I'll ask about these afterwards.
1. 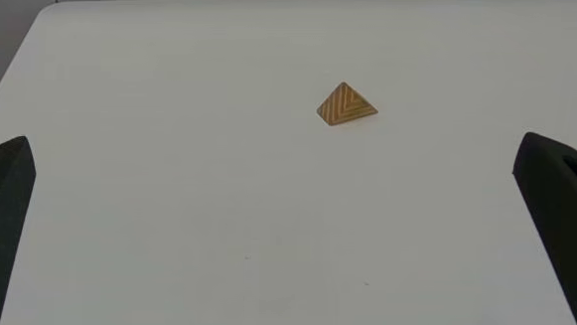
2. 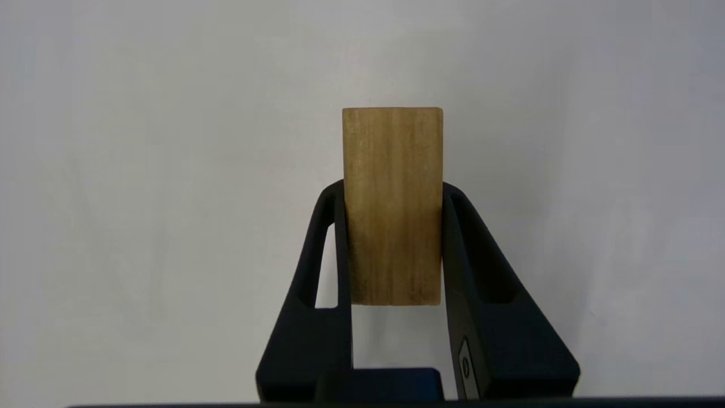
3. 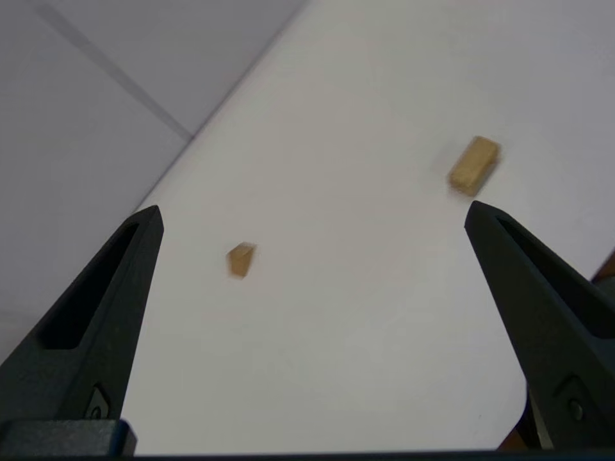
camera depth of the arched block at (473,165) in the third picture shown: 47.2 cm
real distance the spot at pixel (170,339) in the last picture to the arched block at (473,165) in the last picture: 45.6 cm
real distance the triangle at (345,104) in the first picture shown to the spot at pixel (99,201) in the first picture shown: 21.9 cm
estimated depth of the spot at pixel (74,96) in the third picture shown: 52.5 cm
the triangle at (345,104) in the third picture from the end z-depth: 55.0 cm
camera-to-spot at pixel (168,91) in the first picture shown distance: 58.1 cm
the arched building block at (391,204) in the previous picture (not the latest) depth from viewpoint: 10.9 cm
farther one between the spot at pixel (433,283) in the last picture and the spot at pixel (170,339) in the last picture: the spot at pixel (170,339) in the last picture
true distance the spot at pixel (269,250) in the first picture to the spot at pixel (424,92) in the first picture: 24.0 cm
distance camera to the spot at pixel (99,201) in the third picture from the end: 46.5 cm
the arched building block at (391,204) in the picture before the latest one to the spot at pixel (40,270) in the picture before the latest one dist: 17.0 cm
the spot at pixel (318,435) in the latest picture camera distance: 46.2 cm
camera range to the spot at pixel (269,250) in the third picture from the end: 43.3 cm
